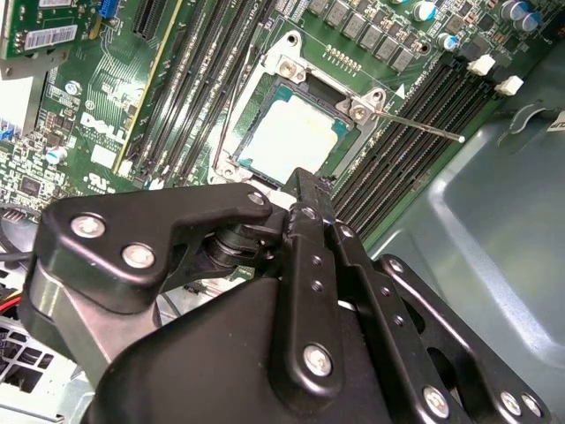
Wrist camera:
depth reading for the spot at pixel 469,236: 18.0cm
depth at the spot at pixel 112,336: 6.2cm
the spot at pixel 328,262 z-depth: 9.5cm
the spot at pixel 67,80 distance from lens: 19.1cm
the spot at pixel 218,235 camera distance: 10.5cm
